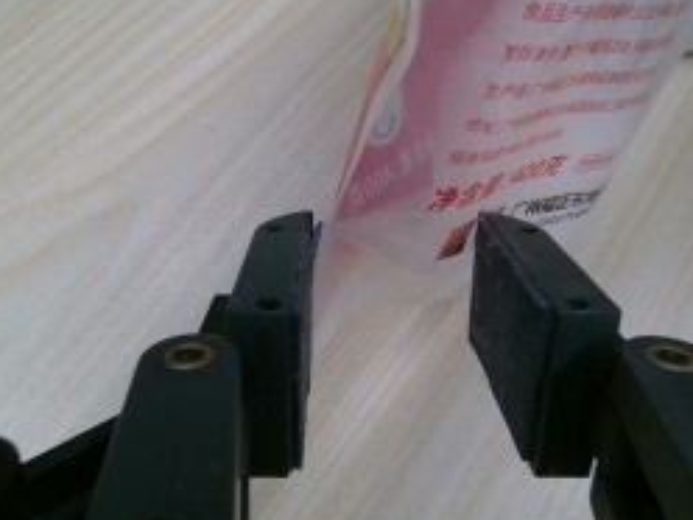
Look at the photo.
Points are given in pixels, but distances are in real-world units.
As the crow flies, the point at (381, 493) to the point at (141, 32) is 18.6 cm.
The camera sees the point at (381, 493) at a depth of 16.4 cm.
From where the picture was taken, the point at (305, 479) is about 16.4 cm away.
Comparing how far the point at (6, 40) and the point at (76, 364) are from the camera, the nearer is the point at (76, 364).
